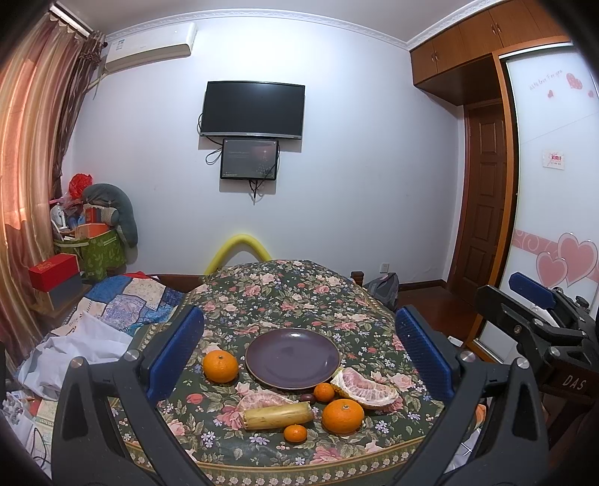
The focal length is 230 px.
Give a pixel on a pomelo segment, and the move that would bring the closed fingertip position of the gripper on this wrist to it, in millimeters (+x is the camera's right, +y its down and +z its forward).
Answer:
(365, 384), offset (109, 204, 187)

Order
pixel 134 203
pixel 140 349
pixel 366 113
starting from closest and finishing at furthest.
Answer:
pixel 140 349
pixel 134 203
pixel 366 113

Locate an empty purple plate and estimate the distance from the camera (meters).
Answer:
(293, 358), 0.441 meters

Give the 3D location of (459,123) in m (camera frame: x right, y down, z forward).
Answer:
(1.703, -1.259, 1.787)

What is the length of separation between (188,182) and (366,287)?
61.08 inches

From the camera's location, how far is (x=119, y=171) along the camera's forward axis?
1.332 metres

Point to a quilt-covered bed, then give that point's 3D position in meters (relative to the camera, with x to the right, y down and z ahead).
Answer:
[124,299], at (-0.794, 0.265, 0.791)

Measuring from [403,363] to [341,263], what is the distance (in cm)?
148.0

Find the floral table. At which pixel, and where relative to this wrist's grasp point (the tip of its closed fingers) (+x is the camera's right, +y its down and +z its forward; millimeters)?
(285, 295), offset (-51, 154, 647)

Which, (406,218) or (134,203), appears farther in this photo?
(406,218)

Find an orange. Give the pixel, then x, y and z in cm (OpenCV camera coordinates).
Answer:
(220, 366), at (-13.9, 22.0, 34.1)

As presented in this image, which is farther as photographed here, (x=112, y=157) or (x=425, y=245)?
(x=425, y=245)

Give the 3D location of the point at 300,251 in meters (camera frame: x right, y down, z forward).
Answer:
(0.000, 0.078, 1.797)

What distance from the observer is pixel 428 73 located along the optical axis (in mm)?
1362

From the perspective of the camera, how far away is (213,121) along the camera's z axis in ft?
4.459

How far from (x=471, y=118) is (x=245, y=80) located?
7.080 ft

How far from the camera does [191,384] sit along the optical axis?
1.037ft

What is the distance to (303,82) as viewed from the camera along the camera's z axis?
1.465m

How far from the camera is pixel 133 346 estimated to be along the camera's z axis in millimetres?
394

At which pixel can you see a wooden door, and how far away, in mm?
(487, 209), 1596 mm

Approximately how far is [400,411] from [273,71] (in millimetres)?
1974

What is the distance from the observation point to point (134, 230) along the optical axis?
1.403 metres

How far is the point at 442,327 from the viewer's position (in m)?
1.494
